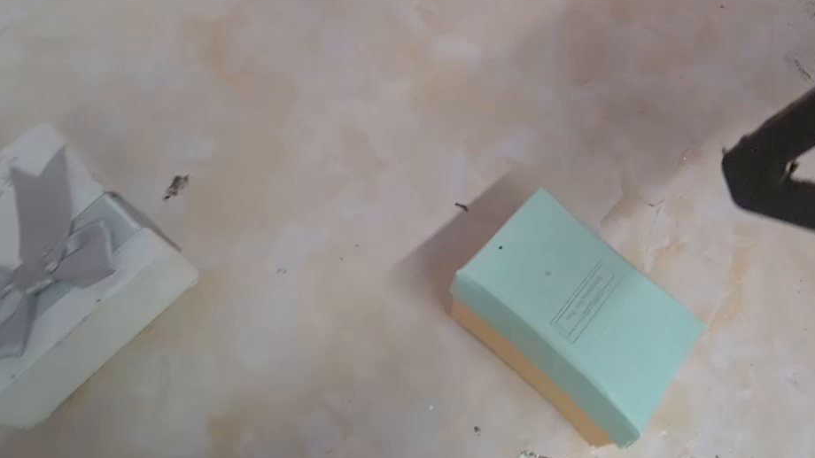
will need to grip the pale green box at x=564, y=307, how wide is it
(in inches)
Around 2 inches, I'd say.
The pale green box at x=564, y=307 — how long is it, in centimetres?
8 centimetres, roughly.
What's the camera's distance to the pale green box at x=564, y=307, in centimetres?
Roughly 21 centimetres.
